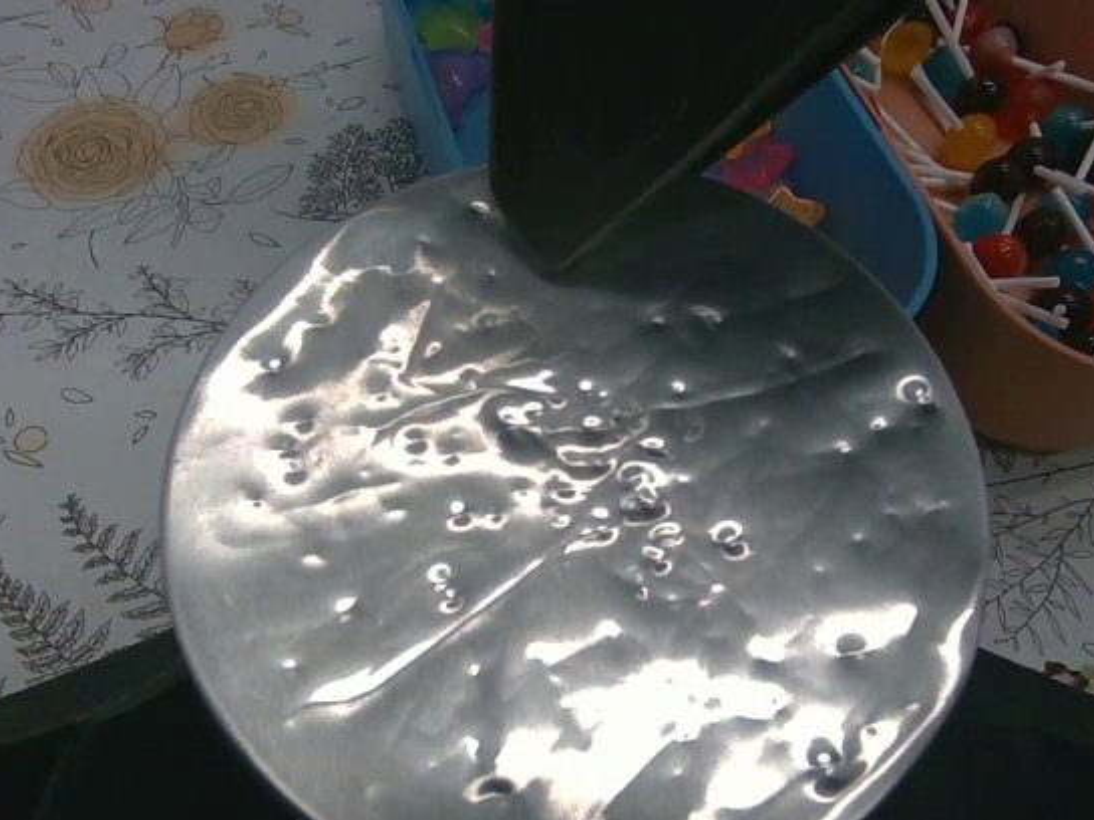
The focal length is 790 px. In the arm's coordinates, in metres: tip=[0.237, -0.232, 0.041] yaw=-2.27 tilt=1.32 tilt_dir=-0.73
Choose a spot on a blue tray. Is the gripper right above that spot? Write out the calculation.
Blue tray: at (847, 169)
Going straight down, the gripper lands at: (568, 585)
Gap right in the image ≈ 0.069 m
Gap up in the image ≈ 0.110 m
Image right, in the arm's axes = (cos(yaw), sin(yaw)) = (cos(-2.27), sin(-2.27)) = (-0.644, -0.765)
Image up, in the arm's axes = (-sin(yaw), cos(yaw)) = (0.765, -0.644)
Move = gap right * image right + gap up * image up = 0.069 * (-0.644, -0.765) + 0.110 * (0.765, -0.644) = (0.040, -0.124) m
Goal = tip + move = (0.237, -0.232) + (0.040, -0.124) = (0.277, -0.356) m
Length of the move = sqrt(0.040^2 + (-0.124)^2) = 0.130 m
Lined up (within 0.02 m)? 0.130 >= 0.02, so no
